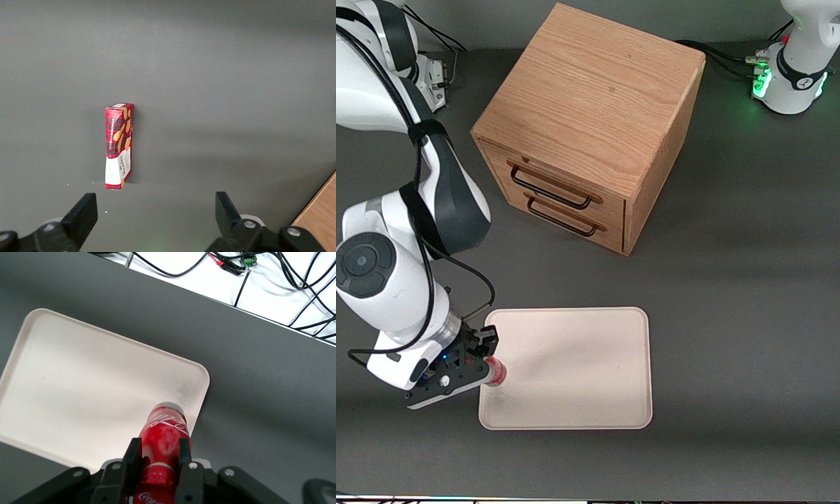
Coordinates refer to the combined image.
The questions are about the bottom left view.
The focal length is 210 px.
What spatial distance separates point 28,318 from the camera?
1.365ft

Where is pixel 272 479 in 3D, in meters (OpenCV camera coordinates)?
(0.204, 0.199, 0.406)

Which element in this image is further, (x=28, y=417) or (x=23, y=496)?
(x=28, y=417)

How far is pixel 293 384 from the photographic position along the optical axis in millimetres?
415

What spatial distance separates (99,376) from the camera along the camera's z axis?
0.413 m

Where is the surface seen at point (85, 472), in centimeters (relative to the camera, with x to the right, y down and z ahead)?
(-4.1, 4.8, 10.6)

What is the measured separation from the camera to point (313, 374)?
417 millimetres

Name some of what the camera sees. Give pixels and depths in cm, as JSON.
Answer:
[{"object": "coke bottle", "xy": [163, 437], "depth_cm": 14.8}]

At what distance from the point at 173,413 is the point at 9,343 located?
1.315 ft

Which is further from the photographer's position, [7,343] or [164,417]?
[7,343]

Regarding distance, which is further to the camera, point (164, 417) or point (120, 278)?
point (120, 278)

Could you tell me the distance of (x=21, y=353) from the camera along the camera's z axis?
0.414 meters

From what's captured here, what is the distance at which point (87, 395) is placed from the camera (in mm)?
411

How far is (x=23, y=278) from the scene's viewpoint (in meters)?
0.421

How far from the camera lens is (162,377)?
0.413 meters

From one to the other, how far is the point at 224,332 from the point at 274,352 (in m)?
0.106

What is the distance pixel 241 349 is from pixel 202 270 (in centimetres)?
18.5

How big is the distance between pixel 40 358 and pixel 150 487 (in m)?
0.397
